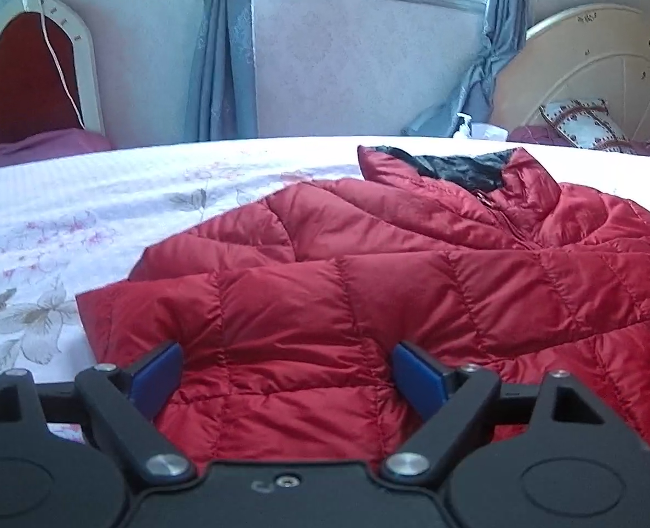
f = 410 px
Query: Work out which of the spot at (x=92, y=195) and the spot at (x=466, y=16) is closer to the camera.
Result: spot at (x=92, y=195)
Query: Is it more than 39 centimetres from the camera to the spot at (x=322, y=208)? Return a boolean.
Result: False
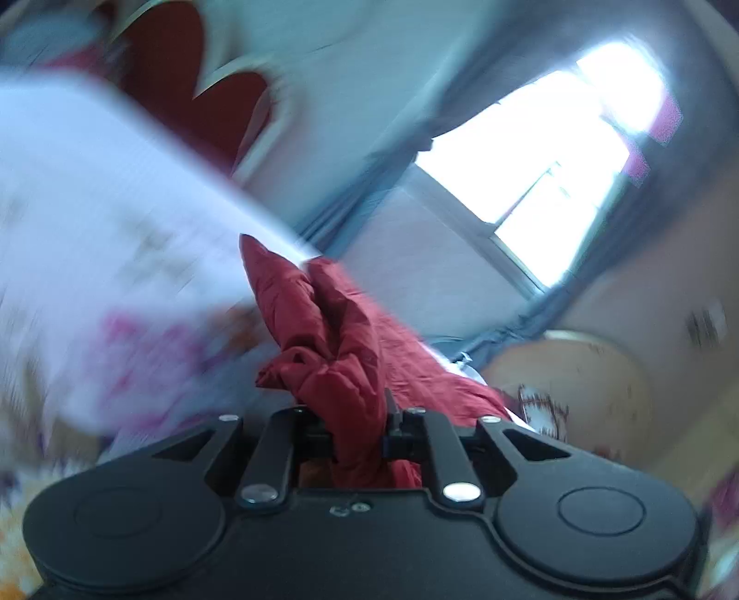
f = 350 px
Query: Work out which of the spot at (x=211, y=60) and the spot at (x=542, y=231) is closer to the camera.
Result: spot at (x=211, y=60)
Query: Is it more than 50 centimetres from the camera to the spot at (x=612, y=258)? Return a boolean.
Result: True
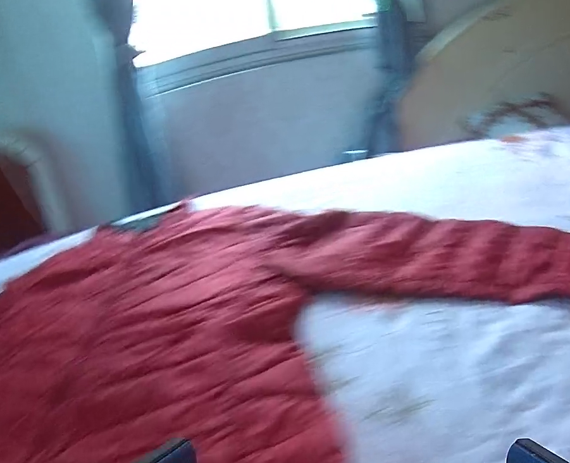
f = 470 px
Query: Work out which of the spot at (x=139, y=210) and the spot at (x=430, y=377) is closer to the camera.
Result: spot at (x=430, y=377)
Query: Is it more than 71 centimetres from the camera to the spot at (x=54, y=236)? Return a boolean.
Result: True
